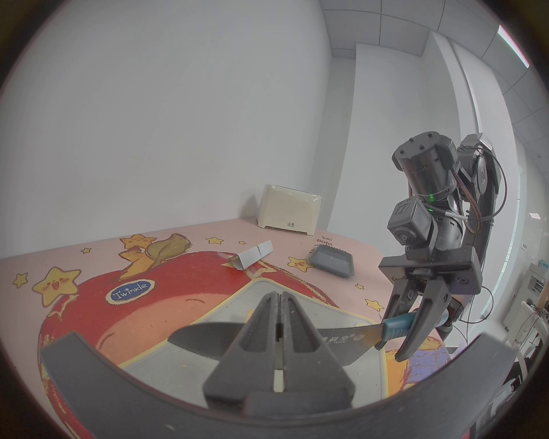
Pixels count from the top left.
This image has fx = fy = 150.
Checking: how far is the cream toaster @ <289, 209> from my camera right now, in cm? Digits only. 53.6
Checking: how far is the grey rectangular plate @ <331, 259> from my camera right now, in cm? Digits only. 36.7
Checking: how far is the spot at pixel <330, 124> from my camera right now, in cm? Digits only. 134.4
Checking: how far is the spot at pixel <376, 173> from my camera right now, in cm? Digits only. 113.3
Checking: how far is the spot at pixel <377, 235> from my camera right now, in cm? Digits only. 119.1
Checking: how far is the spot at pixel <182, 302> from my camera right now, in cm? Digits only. 14.2
